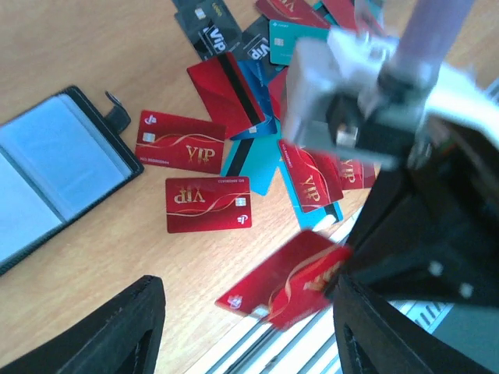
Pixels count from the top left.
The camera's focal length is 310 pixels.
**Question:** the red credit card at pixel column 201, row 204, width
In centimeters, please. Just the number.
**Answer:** 5.2

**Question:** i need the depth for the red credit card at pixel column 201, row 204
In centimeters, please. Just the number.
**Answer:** 30.5

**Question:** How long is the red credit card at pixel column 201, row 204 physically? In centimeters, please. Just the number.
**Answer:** 8.5

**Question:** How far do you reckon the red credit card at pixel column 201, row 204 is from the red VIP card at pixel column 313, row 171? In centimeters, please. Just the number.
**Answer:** 12.9

